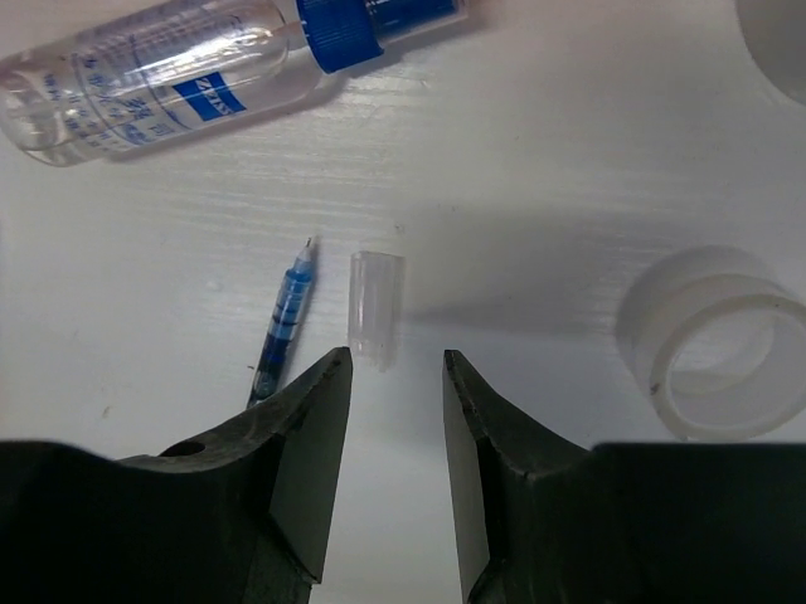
Question: Width across the cap located at (375, 273), please. Measure in meters. Round it.
Answer: The cap located at (375, 273): about 0.02 meters.

Question: How far are the cap located at (375, 273) and the blue pen located at (297, 279) from each other, in meters? Round it.
Answer: The distance is about 0.03 meters.

